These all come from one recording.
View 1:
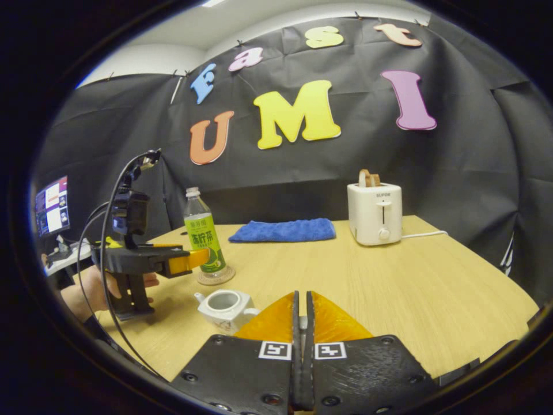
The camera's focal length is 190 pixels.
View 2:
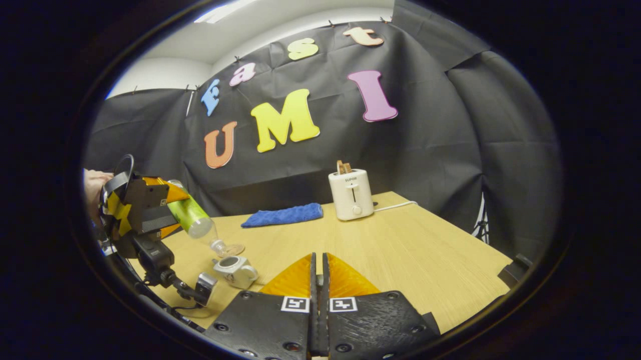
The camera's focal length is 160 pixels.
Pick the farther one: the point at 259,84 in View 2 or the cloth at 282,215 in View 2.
The point at 259,84 in View 2.

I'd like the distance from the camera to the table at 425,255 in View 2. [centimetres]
21.2 cm.

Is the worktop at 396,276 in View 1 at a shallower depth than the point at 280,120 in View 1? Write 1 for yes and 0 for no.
1

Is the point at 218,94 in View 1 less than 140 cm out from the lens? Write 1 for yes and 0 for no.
1

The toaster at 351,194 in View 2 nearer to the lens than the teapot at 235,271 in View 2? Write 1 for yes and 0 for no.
0

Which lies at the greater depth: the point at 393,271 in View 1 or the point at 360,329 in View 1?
The point at 393,271 in View 1.

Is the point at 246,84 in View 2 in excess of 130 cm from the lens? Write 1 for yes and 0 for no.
0

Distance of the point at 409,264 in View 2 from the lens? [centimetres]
20.7 cm.

